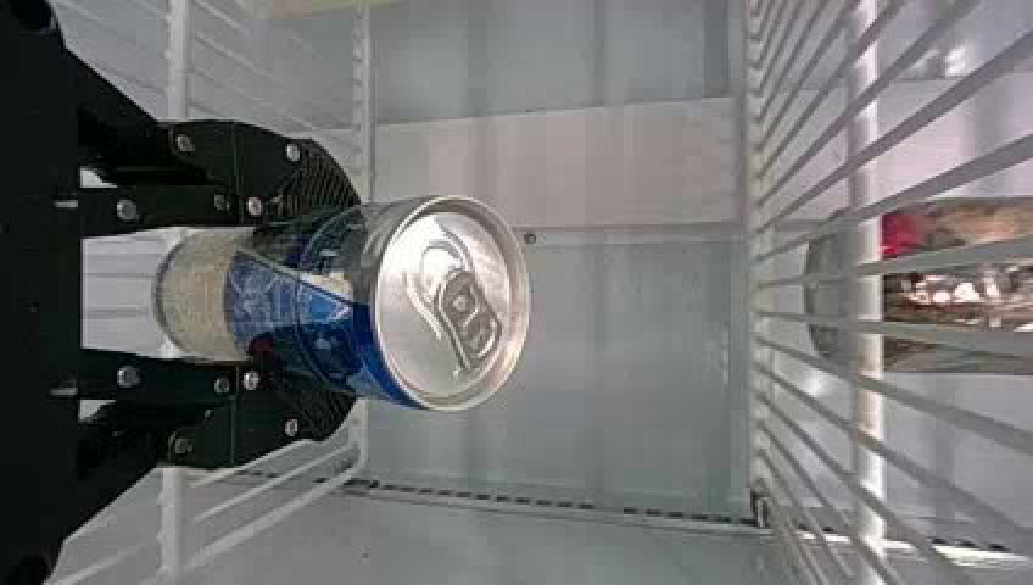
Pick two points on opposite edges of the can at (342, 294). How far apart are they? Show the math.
Physical size ≈ 4.5 cm
Endpoints: (342, 210), (342, 391)
Apparent size = 391 − 210 = 181 px
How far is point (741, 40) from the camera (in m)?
0.353
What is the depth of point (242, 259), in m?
0.143
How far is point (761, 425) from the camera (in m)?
0.315
